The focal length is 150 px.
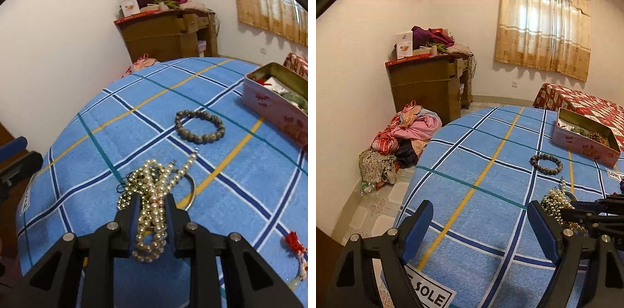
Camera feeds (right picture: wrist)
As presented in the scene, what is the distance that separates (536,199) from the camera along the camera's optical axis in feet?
0.638

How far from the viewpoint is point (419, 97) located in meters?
1.169

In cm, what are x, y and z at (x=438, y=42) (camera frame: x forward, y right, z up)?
(114.6, -34.1, 113.5)

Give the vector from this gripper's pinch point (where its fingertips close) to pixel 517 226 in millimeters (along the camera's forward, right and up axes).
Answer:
(30, 50, -47)

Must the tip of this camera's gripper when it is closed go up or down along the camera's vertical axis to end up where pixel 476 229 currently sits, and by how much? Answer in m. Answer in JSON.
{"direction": "down", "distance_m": 0.046}

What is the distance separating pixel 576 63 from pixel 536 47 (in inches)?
27.16

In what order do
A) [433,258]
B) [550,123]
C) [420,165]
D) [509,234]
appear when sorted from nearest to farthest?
[433,258] → [509,234] → [420,165] → [550,123]

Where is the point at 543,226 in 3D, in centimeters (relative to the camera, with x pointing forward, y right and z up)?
(7.5, 4.6, -4.5)

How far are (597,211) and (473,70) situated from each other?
226.5 cm

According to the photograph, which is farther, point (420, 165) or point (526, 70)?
point (526, 70)

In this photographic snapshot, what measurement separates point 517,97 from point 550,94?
45.95 inches

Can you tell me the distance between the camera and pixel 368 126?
933mm

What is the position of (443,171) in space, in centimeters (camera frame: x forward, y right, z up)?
(23.5, -4.2, -2.8)

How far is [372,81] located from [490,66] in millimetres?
1647

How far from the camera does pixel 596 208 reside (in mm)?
130

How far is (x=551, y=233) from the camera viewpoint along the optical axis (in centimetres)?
6.6

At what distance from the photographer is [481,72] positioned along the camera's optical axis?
197.6 cm

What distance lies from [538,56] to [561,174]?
211.1 centimetres

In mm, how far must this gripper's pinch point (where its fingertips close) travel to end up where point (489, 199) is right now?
71

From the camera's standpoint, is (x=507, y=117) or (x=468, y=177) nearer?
(x=468, y=177)

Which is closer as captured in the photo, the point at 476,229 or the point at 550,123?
the point at 476,229

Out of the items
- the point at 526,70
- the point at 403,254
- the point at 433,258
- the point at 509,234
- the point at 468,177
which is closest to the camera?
the point at 403,254

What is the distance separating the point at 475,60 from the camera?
185.5 cm

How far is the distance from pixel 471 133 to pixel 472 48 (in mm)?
2069

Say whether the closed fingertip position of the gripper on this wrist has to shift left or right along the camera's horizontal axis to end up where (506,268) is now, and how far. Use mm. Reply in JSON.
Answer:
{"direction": "right", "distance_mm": 28}

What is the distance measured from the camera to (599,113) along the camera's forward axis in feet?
1.860

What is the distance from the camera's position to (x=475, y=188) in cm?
20.8
